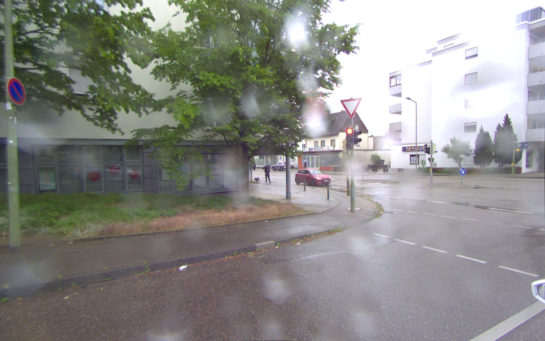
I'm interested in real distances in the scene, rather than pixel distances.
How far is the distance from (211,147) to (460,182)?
60.8 feet

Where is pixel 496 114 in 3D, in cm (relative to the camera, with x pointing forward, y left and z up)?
(3059, -2430, 615)

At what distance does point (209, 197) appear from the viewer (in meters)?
10.6

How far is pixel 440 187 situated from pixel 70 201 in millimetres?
19452

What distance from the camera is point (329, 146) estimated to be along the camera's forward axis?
4870 centimetres

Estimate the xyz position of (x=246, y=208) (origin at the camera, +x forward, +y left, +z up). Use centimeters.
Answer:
(842, 86, -104)

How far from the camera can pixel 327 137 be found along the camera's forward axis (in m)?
52.7

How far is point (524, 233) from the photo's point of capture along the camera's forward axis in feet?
23.4

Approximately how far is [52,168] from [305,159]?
47.8 m

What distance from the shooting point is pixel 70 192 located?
9114 mm

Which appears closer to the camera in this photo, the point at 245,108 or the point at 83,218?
the point at 83,218

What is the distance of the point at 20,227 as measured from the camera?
520 centimetres

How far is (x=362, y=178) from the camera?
2752 centimetres

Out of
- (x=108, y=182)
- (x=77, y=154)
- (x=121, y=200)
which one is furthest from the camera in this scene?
(x=108, y=182)

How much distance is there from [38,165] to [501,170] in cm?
3668

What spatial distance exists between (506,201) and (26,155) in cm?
1923

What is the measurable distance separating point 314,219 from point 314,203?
4035 millimetres

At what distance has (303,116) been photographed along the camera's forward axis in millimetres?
10169

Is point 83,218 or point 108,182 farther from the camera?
point 108,182

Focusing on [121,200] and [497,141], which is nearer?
[121,200]

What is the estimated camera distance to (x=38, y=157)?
9.67 metres

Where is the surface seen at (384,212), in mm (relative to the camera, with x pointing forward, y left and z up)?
(10672, -4205, -1486)

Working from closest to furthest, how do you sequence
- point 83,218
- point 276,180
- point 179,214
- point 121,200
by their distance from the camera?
point 83,218, point 179,214, point 121,200, point 276,180
